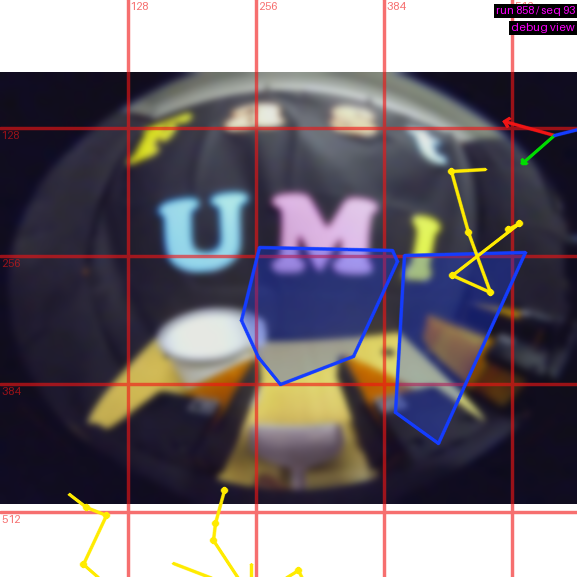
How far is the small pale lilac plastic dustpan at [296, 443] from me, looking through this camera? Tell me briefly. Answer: Somewhere near 21.6 cm.
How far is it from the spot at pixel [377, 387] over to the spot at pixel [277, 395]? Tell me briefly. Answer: I'd say 34.9 cm.
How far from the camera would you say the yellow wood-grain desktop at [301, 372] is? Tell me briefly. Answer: That's 44.0 cm.
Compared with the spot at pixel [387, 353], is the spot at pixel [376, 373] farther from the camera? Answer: No.
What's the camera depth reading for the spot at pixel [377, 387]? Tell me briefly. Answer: About 8.6 cm from the camera.
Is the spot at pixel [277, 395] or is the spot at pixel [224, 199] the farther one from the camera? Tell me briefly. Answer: The more distant is the spot at pixel [224, 199].
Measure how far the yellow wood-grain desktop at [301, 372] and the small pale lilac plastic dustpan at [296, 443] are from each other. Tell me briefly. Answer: Roughly 23.0 cm in a straight line.
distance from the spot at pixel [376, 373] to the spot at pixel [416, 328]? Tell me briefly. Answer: Best guess: 67.3 cm.
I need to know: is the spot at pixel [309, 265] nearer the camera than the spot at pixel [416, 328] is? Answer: Yes.
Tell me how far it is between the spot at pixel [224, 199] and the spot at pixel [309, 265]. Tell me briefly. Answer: Close to 29.8 cm.
